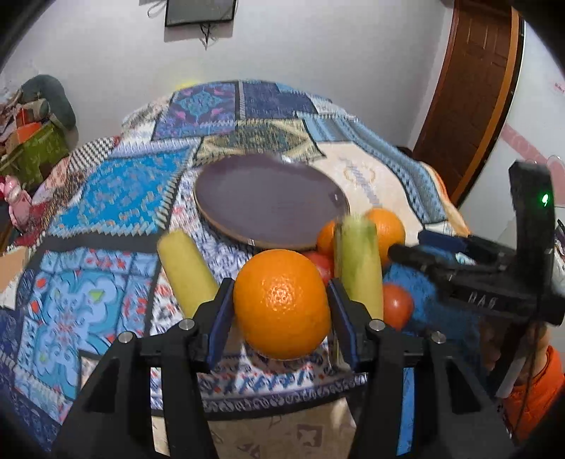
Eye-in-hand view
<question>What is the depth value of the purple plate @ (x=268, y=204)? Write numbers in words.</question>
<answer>Ten inches</answer>
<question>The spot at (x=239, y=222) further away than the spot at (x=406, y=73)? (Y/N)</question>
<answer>N</answer>
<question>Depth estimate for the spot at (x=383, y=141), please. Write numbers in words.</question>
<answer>Eighteen inches</answer>
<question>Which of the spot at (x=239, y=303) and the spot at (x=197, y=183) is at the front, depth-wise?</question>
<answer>The spot at (x=239, y=303)</answer>
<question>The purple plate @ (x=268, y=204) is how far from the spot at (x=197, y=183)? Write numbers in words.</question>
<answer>Four inches</answer>
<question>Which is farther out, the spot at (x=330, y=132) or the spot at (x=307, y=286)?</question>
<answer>The spot at (x=330, y=132)</answer>
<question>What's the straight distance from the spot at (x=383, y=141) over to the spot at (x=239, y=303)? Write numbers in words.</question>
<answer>Twenty inches</answer>
